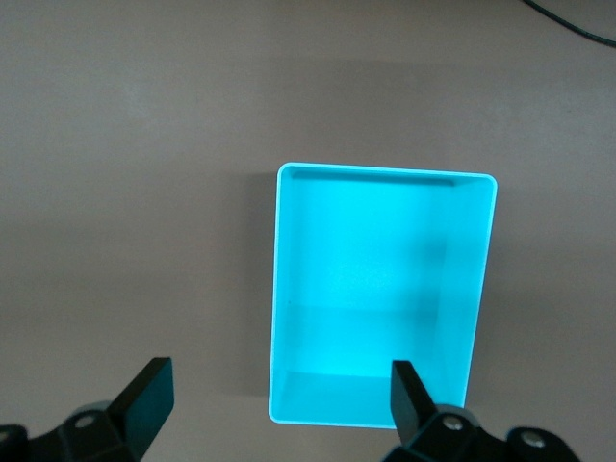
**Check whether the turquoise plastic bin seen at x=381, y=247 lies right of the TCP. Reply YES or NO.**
YES

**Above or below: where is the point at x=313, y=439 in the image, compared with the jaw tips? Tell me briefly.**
In the image, the point at x=313, y=439 is below the jaw tips.

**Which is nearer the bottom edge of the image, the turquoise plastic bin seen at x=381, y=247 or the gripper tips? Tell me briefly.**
The gripper tips are nearer the bottom of the image than the turquoise plastic bin seen at x=381, y=247.

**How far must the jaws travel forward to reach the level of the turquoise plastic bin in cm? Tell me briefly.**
Roughly 35.5 centimeters ahead of the tips.

